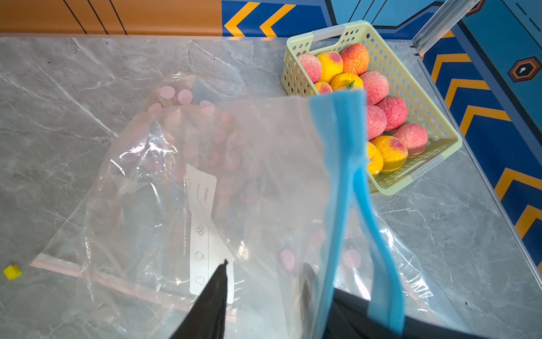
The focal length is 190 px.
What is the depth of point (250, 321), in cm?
26.1
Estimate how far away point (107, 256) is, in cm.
25.7
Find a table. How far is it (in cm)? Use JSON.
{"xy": [58, 117], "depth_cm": 30.4}
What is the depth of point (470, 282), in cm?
33.8
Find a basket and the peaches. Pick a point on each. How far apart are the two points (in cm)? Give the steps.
Basket: at (422, 111), depth ≈ 36.6 cm
Peaches: at (375, 88), depth ≈ 37.8 cm
Offset across the image ≈ 9.6 cm
Depth offset = 37.8 − 36.6 = 1.2 cm
Straight-line distance = √(offset across the image² + depth offset²) = √(9.6² + 1.2²) = 9.7 cm
